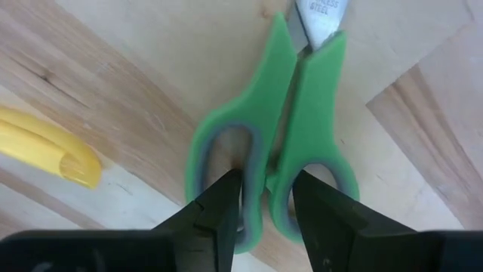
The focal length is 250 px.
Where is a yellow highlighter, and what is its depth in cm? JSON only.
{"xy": [35, 142], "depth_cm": 8.9}
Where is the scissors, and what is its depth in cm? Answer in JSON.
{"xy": [252, 112], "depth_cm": 8.8}
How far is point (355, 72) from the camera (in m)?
0.089
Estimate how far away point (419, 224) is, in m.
0.128
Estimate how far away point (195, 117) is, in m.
0.093
